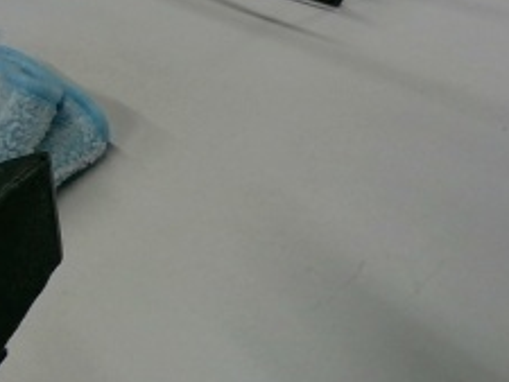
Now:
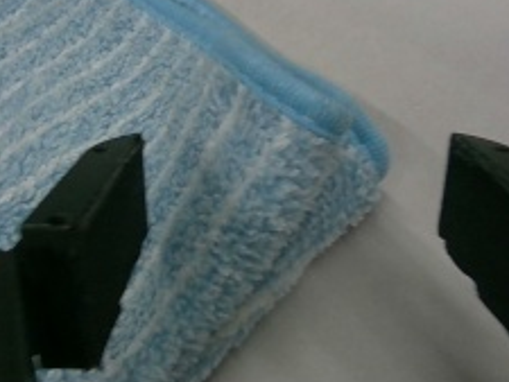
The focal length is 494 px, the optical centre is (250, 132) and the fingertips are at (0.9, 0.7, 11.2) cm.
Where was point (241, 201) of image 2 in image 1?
out of view
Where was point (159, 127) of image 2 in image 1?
out of view
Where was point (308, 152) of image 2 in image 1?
[23, 105]
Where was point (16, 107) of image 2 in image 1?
out of view
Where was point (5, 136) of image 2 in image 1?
out of view
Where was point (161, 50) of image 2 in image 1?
out of view
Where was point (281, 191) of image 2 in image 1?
[11, 126]
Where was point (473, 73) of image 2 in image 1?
[185, 79]
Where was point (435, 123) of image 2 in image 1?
[156, 108]
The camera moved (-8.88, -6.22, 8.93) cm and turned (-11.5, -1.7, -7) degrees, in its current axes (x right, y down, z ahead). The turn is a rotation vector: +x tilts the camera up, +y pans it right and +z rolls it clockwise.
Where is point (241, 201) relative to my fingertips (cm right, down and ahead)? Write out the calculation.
Same point in image 1: out of view, so can't triangulate
Estimated depth ~ 11.3 cm
Right of the camera = (x - centre x) * depth / focal length = (241 - 250) * 11.3 / 494 = -0.2 cm
Down from the camera = (y - centre y) * depth / focal length = (201 - 132) * 11.3 / 494 = 1.6 cm
Offset = (right, down, depth) - fingertips = (-0.2, 1.6, 11.3) - (0.9, 0.7, 11.2) = (-1.1, 0.9, 0.1) cm
Would the fingertips close on that exact spot? yes
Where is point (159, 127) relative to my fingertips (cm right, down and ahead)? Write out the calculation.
Same point in image 1: out of view, so can't triangulate
Estimated depth ~ 13.6 cm
Right of the camera = (x - centre x) * depth / focal length = (159 - 250) * 13.6 / 494 = -2.5 cm
Down from the camera = (y - centre y) * depth / focal length = (127 - 132) * 13.6 / 494 = -0.1 cm
Offset = (right, down, depth) - fingertips = (-2.5, -0.1, 13.6) - (0.9, 0.7, 11.2) = (-3.4, -0.8, 2.4) cm
Would the fingertips close on that exact spot? no
